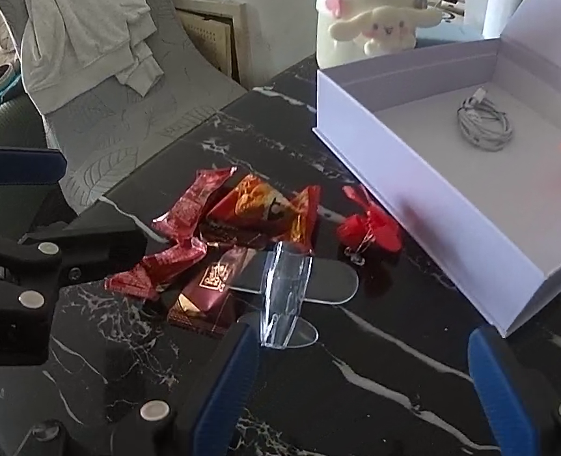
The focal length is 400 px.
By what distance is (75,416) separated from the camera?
19.0 centimetres

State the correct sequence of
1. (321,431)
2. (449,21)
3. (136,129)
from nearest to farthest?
(321,431)
(449,21)
(136,129)

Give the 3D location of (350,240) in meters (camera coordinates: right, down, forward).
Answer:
(0.042, 0.008, 0.237)

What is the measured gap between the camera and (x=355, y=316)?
0.217 metres

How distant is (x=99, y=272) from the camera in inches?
5.15

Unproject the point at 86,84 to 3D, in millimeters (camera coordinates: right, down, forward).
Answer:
(-433, -299, 755)

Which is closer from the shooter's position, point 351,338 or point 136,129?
point 351,338

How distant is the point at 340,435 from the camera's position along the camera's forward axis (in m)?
0.175

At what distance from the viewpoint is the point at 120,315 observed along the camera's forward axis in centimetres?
23.2

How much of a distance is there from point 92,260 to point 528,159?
1.055ft

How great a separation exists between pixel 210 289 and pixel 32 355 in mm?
139

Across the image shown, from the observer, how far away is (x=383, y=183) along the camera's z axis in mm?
260

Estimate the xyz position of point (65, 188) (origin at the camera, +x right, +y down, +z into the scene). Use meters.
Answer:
(-0.462, -0.080, 0.762)

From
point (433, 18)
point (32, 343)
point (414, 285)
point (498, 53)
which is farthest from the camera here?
point (498, 53)

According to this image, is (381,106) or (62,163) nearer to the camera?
(62,163)

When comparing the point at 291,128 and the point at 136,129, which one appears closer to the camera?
the point at 291,128

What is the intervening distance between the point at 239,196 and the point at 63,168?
0.105 m

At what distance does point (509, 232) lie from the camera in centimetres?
24.1

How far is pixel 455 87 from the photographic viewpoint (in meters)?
0.358

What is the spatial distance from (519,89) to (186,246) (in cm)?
35.1

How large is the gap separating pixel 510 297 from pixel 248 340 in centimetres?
14.5

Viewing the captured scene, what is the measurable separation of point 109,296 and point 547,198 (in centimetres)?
32.1

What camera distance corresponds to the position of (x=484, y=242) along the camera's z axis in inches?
7.30
